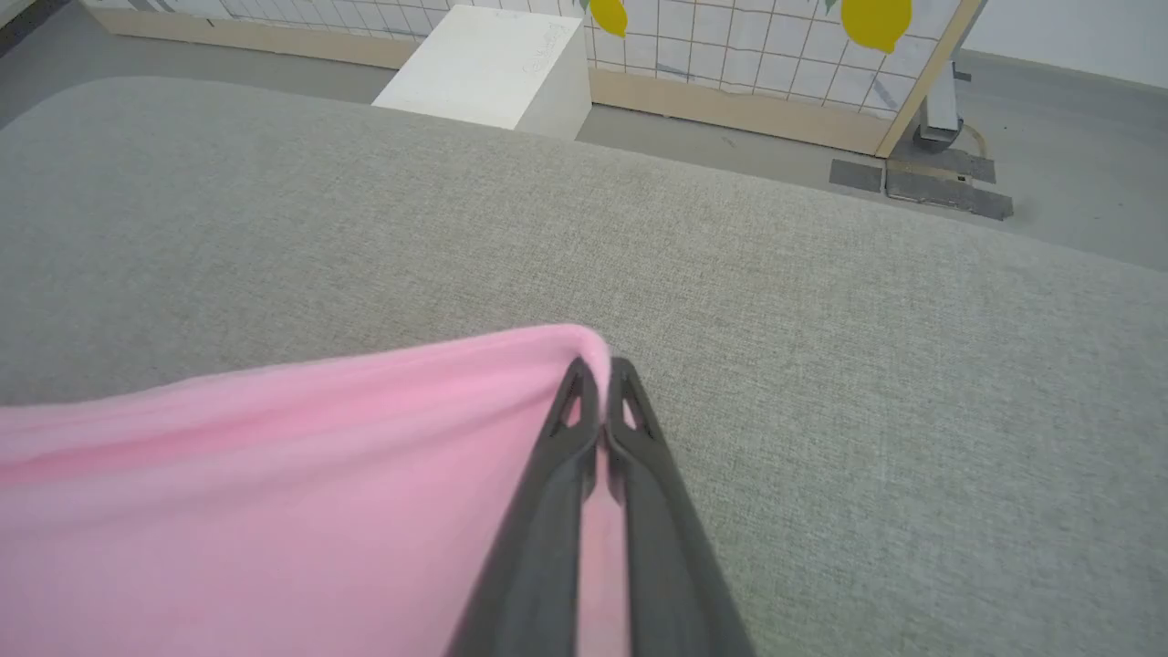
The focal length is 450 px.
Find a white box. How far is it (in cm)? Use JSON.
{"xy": [492, 67], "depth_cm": 61.5}
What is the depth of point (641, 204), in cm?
20.3
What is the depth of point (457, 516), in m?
0.12
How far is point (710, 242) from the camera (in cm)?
19.0
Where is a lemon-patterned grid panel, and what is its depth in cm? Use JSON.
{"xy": [776, 40], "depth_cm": 56.2}
